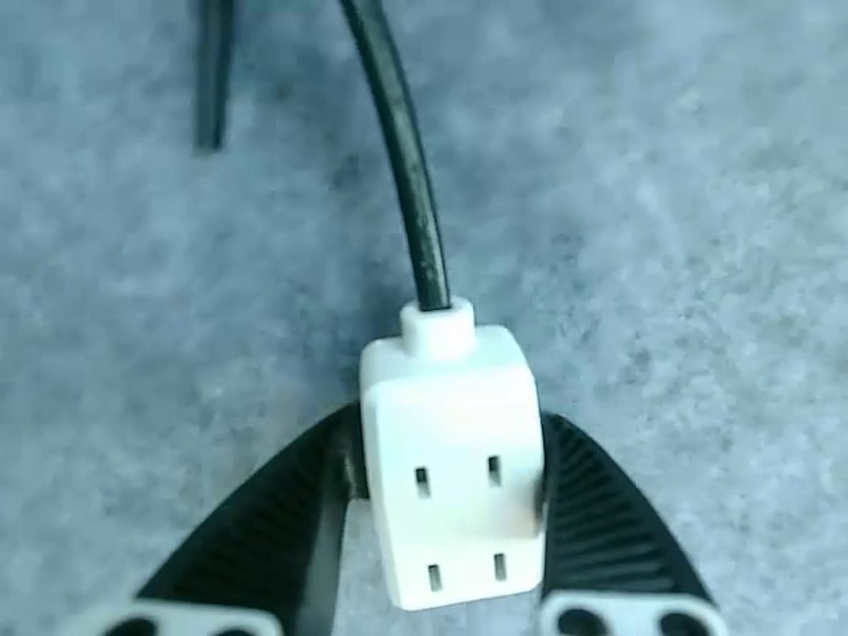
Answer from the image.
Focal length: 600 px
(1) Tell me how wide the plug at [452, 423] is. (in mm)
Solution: 31
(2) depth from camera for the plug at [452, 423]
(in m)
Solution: 0.100
